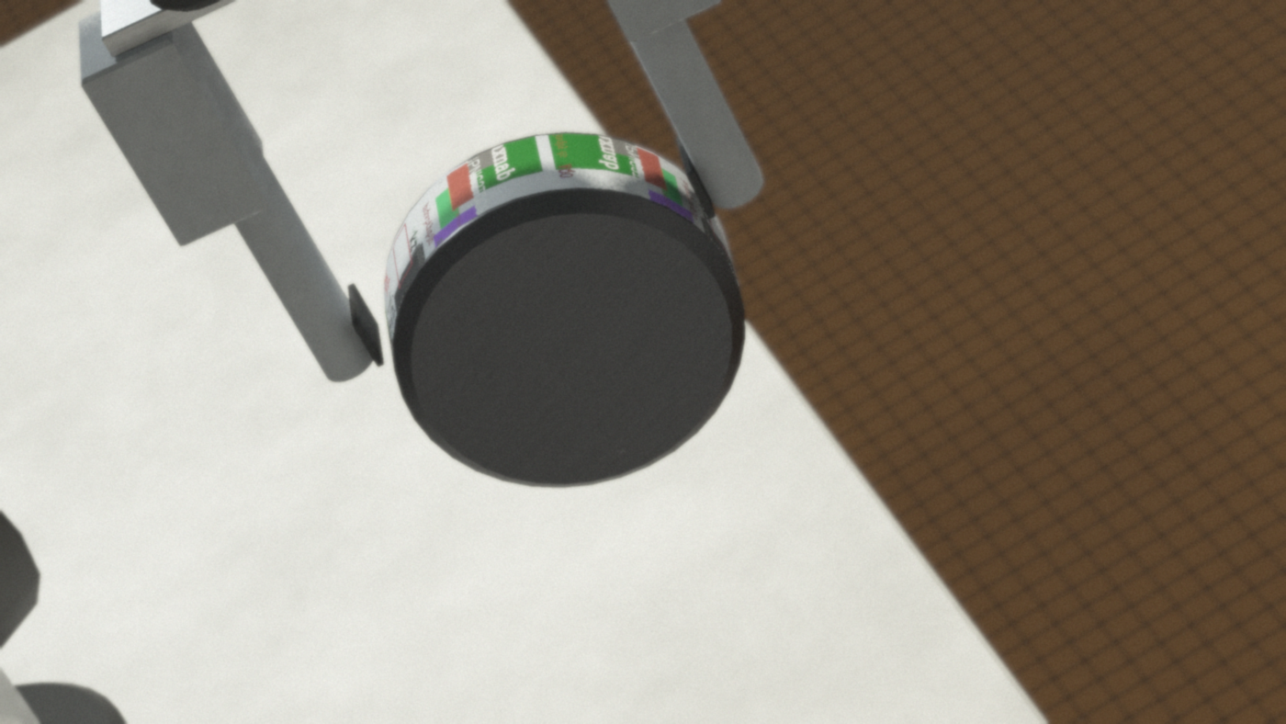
Can you tell me whether the point at x=778, y=577 or the can at x=562, y=311 is closer to the camera?
can at x=562, y=311
The point at x=1166, y=519 closer than the point at x=99, y=90?
no
Which is further into the scene, the point at x=869, y=48 or the point at x=29, y=723?
point at x=869, y=48
